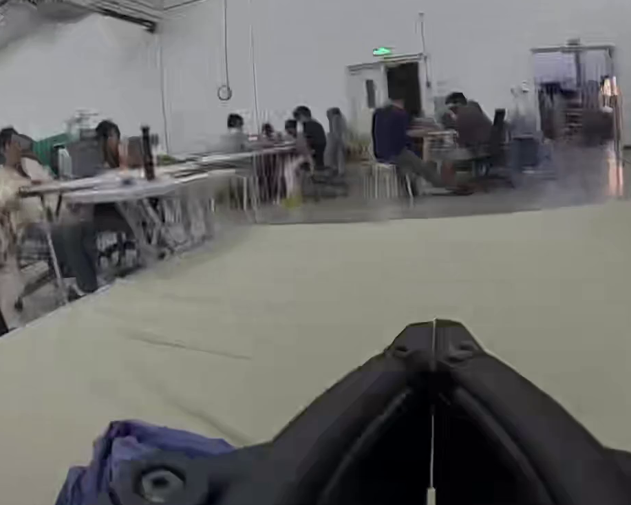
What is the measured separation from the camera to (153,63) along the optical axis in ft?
26.406

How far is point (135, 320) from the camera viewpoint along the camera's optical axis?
2.788 feet

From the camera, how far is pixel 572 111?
5.573m

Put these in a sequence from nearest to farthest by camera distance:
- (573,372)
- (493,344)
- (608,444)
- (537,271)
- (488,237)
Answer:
(608,444), (573,372), (493,344), (537,271), (488,237)

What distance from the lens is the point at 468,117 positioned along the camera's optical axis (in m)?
3.874

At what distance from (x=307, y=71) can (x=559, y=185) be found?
509.0cm

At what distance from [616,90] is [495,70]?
2.385 meters

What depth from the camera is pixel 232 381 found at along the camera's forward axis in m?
0.600

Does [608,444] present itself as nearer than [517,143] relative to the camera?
Yes

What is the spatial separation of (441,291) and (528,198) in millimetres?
3400

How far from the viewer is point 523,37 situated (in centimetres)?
541.9

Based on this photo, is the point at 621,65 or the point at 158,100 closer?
the point at 621,65

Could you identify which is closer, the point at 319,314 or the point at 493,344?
the point at 493,344

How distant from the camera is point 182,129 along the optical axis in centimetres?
821.3

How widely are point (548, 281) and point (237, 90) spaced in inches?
308.79

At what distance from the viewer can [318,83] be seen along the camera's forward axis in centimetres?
693.6

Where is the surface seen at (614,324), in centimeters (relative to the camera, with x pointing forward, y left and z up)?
(49.5, -45.2, -14.4)

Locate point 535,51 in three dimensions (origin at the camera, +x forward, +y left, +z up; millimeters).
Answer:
(5443, -3787, 3487)

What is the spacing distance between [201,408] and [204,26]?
8696 mm

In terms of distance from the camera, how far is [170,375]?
62.9cm

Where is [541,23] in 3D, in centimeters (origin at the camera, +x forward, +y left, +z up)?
(521.1, -387.2, 397.7)

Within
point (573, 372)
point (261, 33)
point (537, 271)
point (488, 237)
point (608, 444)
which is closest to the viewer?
point (608, 444)

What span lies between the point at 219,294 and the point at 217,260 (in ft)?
0.966
